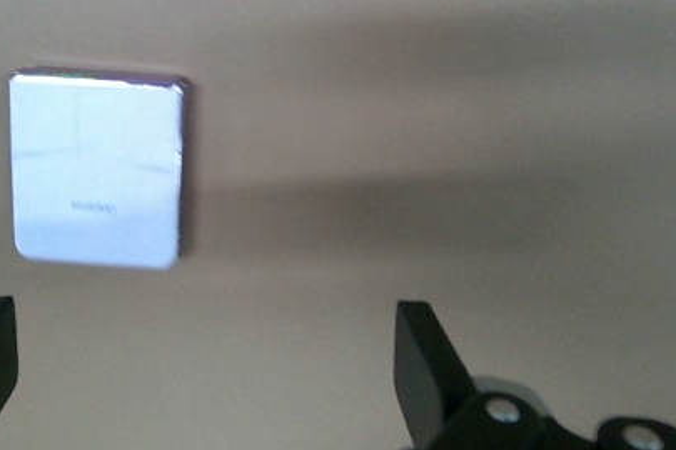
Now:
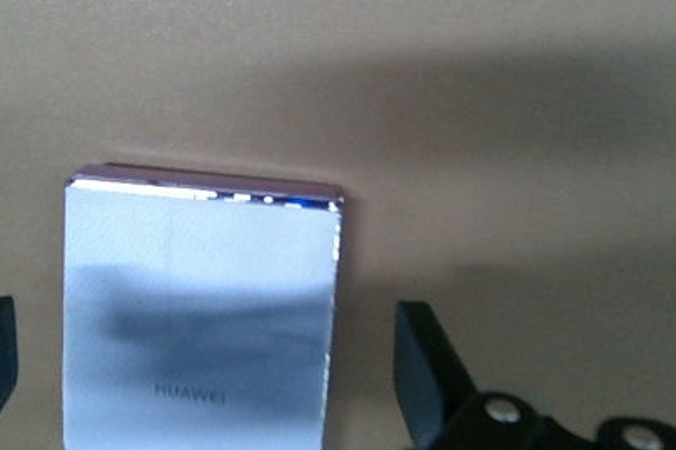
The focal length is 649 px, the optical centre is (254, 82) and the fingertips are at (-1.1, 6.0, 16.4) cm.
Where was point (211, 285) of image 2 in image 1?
[104, 139]
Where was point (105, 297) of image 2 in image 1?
[39, 149]
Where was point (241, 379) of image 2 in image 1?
[125, 197]
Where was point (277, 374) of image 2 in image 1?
[147, 193]
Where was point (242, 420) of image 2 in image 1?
[127, 223]
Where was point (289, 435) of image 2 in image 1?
[156, 230]
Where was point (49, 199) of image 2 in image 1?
out of view
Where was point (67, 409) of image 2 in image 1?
[17, 224]
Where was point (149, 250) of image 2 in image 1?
[64, 119]
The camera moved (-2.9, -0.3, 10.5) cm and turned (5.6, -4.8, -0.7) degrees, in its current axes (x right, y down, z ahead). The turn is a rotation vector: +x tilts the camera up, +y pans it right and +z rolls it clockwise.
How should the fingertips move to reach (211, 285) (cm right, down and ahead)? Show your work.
Same point in image 1: (104, 139)
Lens distortion: small
With the camera's turn undone = (104, 139) rotated by (-5.6, 4.8, 0.7) degrees = (158, 201)
Disparity in y = 201 - 285 = -84 px
Pixels from centre = 201 - 82 = 119 px
Depth = (focal length · move down - pixels from centre · move ahead) / disparity = (649 · (-0.3) - 119 · 10.5) / (-84) = (-194.7 - 1249.5) / (-84) = -1444.2 / (-84) = 17.2 cm
Right of the camera = (x - centre x) · depth / focal length = (211 - 254) · 17.2 / 649 = -1.1 cm
Down from the camera = (y - centre y) · depth / focal length = (285 - 82) · 17.2 / 649 = 5.4 cm
Offset = (right, down, depth) - fingertips = (-1.1, 5.4, 17.2) - (-1.1, 6.0, 16.4) = (0.0, -0.6, 0.8) cm
Between the fingers? maybe
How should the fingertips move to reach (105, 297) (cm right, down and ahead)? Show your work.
Same point in image 1: (39, 149)
Lens distortion: small
With the camera's turn undone = (39, 149) rotated by (-5.6, 4.8, 0.7) degrees = (94, 209)
Disparity in y = 209 - 297 = -88 px
Pixels from centre = 209 - 82 = 127 px
Depth = (focal length · move down - pixels from centre · move ahead) / disparity = (649 · (-0.3) - 127 · 10.5) / (-88) = (-194.7 - 1333.5) / (-88) = -1528.2 / (-88) = 17.4 cm
Right of the camera = (x - centre x) · depth / focal length = (105 - 254) · 17.4 / 649 = -4.0 cm
Down from the camera = (y - centre y) · depth / focal length = (297 - 82) · 17.4 / 649 = 5.8 cm
Offset = (right, down, depth) - fingertips = (-4.0, 5.8, 17.4) - (-1.1, 6.0, 16.4) = (-2.9, -0.2, 1.0) cm
Between the fingers? maybe
